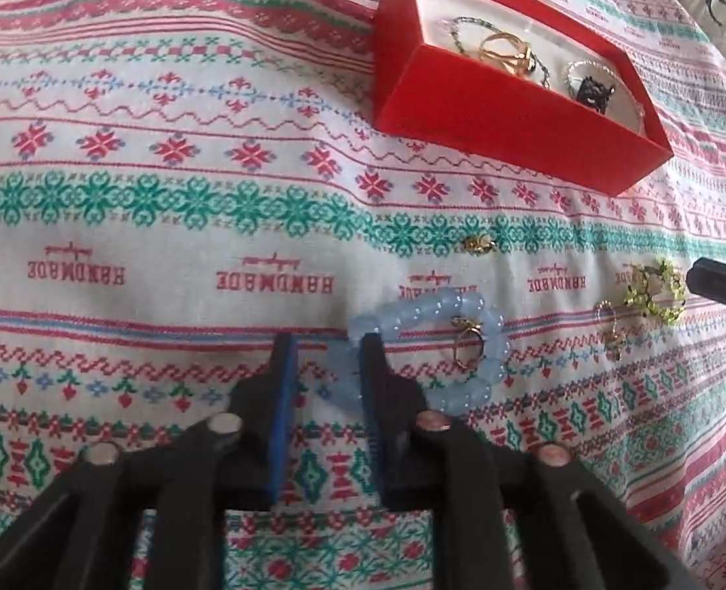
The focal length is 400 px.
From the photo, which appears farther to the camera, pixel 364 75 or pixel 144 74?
pixel 364 75

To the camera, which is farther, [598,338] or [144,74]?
[598,338]

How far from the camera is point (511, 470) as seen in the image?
0.241ft

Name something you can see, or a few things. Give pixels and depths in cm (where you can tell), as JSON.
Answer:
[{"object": "small gold ring", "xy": [467, 348]}, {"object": "blue bead bracelet", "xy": [474, 304]}, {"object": "patterned cloth", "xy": [80, 238], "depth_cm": 10.8}]

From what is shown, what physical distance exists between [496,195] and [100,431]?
0.19m

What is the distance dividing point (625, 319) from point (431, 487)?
0.19m

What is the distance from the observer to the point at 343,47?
0.19 metres

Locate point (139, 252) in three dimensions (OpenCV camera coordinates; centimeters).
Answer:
(-7.2, -1.2, 11.5)

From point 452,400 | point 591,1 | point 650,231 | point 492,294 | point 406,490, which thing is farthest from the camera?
point 591,1

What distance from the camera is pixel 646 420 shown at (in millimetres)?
175

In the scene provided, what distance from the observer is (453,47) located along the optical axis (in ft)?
0.53

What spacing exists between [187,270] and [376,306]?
68 millimetres

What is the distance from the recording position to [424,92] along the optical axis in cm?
15.5

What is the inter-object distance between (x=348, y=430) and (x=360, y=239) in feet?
0.23

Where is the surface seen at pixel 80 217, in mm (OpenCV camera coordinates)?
(-92, -23, 107)

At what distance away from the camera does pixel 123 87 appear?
123mm

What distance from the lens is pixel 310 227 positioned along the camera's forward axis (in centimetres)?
14.0

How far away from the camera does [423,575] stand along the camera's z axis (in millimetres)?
116
